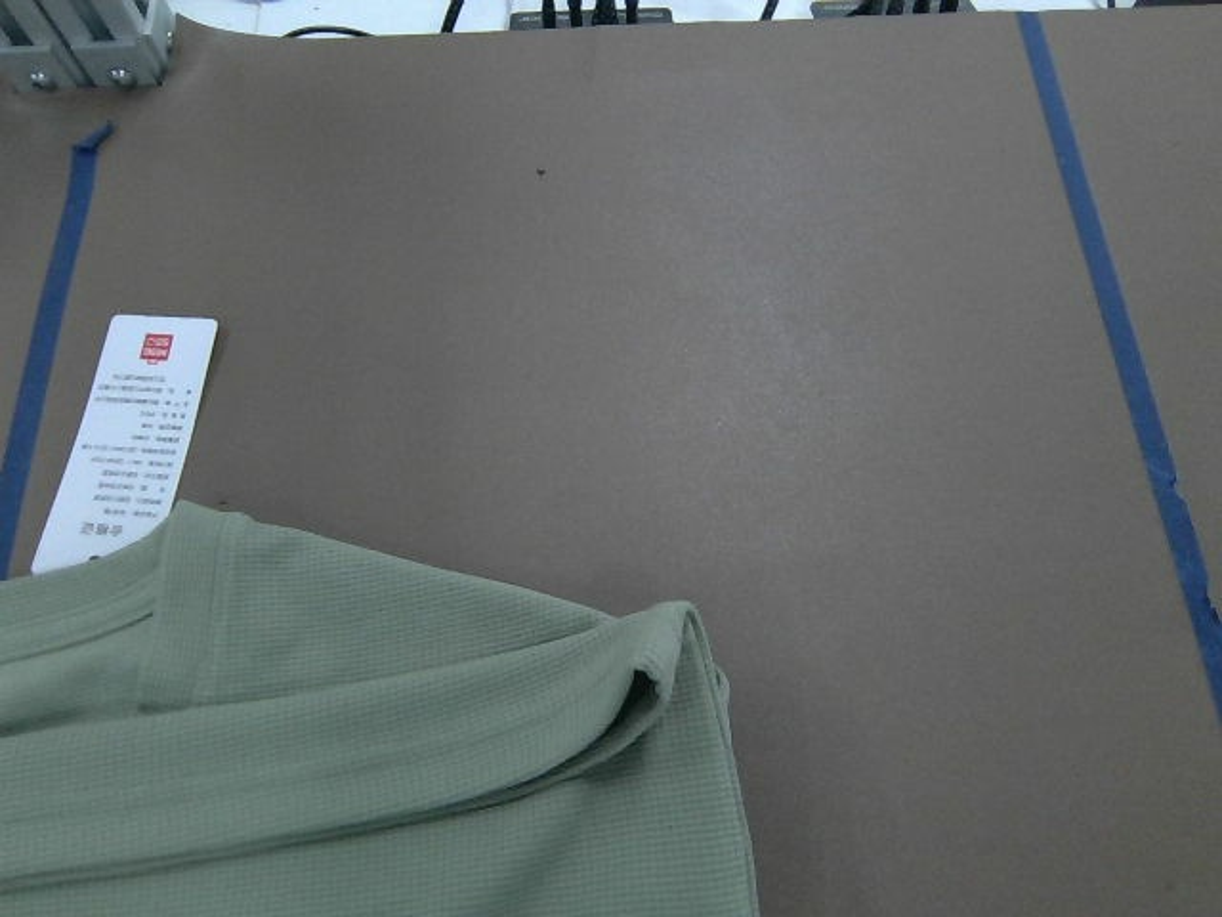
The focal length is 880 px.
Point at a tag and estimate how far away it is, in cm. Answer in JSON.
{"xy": [123, 440], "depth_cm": 31.1}
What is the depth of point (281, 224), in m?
0.346
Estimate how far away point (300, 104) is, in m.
0.371
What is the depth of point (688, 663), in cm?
27.5
